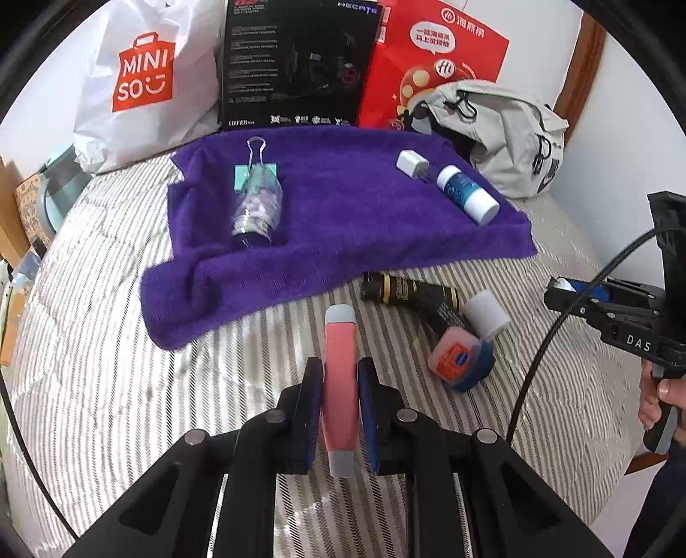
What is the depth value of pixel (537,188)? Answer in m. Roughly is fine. 0.33 meters.
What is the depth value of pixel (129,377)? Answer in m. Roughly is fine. 0.13 meters.
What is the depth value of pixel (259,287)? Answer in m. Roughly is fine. 0.16 meters.
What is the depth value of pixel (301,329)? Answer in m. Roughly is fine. 0.17 meters.
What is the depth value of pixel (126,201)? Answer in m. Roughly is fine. 0.22 meters.
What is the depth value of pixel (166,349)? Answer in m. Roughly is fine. 0.14 meters.
